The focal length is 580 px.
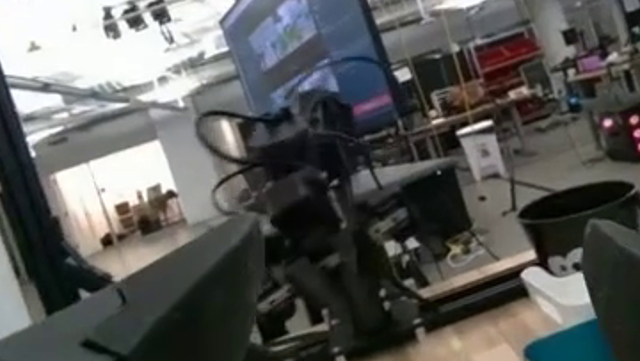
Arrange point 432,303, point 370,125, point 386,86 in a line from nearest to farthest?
1. point 432,303
2. point 386,86
3. point 370,125

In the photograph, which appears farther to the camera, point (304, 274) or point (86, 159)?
point (86, 159)

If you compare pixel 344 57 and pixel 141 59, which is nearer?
pixel 344 57

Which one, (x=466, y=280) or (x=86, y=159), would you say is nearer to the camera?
(x=466, y=280)

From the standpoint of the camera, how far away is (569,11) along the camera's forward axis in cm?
495.6

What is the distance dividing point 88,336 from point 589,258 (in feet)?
0.272

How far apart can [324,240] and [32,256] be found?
0.401m

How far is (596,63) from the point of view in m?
4.948

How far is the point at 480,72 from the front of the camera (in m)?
5.065

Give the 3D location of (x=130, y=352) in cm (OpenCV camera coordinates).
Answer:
(-2.0, 1.8, 6.4)

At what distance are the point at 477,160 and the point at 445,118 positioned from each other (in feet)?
1.571

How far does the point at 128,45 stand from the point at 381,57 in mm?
4389

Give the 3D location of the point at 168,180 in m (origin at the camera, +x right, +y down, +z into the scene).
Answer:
(-1.256, -0.010, 4.990)

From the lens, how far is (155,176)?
16.346 feet

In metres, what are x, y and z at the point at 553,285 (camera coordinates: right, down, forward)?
(0.251, 0.112, 0.609)

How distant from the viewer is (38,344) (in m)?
0.065

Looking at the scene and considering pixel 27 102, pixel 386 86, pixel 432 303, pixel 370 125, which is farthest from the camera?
pixel 27 102

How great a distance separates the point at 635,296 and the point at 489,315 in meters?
0.700

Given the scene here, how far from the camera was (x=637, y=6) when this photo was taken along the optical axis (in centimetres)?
476.1

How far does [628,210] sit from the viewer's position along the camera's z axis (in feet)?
2.078

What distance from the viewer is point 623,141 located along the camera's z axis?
479.8cm

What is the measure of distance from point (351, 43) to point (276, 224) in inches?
22.77

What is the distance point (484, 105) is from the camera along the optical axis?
5084 millimetres
